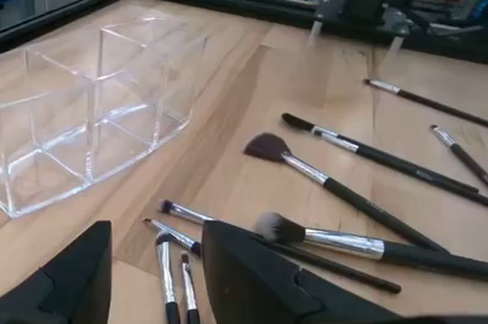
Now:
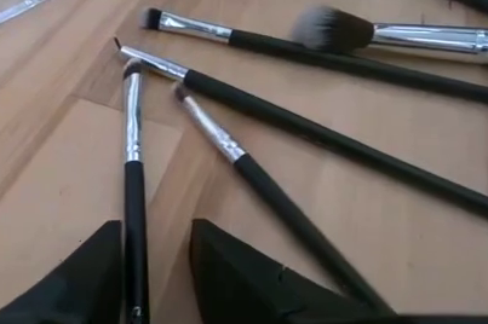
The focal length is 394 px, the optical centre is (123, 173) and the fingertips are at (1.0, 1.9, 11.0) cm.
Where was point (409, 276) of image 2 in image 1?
out of view
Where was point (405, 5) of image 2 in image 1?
[329, 211]
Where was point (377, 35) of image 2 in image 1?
[307, 236]
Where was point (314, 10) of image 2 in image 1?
[268, 215]
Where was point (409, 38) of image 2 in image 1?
[327, 239]
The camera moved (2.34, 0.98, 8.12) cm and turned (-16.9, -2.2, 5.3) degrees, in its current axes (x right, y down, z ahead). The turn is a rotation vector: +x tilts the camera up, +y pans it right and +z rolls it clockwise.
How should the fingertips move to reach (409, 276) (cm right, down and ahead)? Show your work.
In image 1: out of view, so can't triangulate
Depth by eye ≈ 10.5 cm
Right of the camera ≈ 7.8 cm
Down from the camera ≈ 2.8 cm
Offset = (right, down, depth) − fingertips = (7.8, 2.8, 10.5) − (1.0, 1.9, 11.0) = (6.8, 0.9, -0.5) cm
Between the fingers? no
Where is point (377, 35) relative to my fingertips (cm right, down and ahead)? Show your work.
In image 1: (307, 236)
Lens distortion: small
Without the rotation = (307, 236) rotated by (16.9, 2.2, -5.3) degrees = (326, 101)
Shift in y = 101 − 35 = 66 px
Pixels from centre = 101 − 173 = -72 px
Depth = (focal length × move down − pixels from centre × move ahead) / shift = (394 × 0.98 − (-72) × 8.12) / 66 = (386.12 − (-584.64)) / 66 = 970.76 / 66 = 14.7 cm
Right of the camera = (x − centre x) × depth / focal length = (377 − 123) × 14.7 / 394 = 9.5 cm
Down from the camera = (y − centre y) × depth / focal length = (35 − 173) × 14.7 / 394 = -5.1 cm
Offset = (right, down, depth) − fingertips = (9.5, -5.1, 14.7) − (1.0, 1.9, 11.0) = (8.5, -7.0, 3.7) cm
Between the fingers? no
